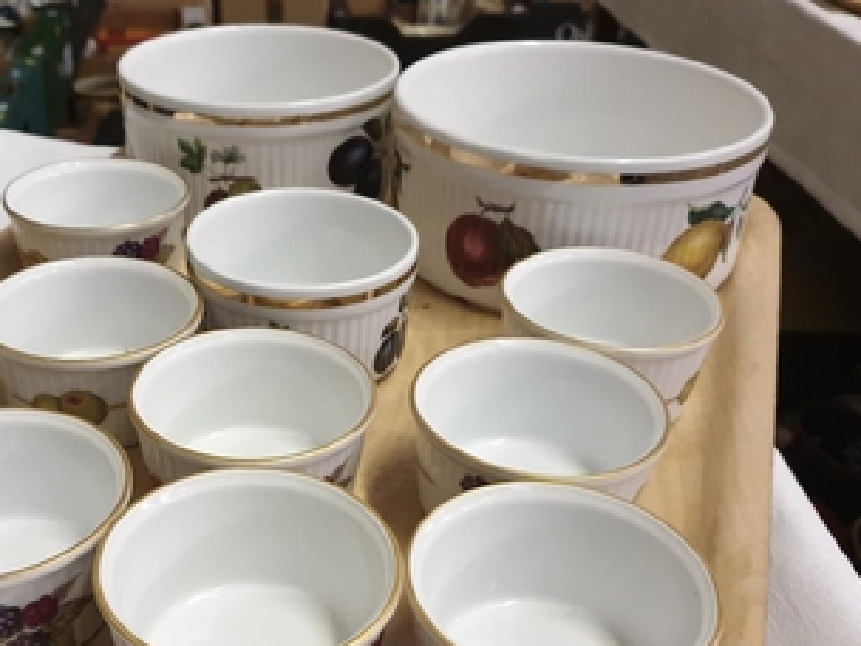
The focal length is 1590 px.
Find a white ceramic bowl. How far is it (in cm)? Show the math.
Location: (573, 157)
Edge pixels: (400, 162), (763, 154)
Span in pixels = sqrt((763 - 400)**2 + (162 - 154)**2) = 363 px
True span ~ 15.5 cm
Depth = focal length * true span / span in pixels = 1590 * 15.5 / 363 = 67.9 cm
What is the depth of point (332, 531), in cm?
54.3
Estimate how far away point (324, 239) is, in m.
0.683
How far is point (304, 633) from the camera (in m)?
0.546
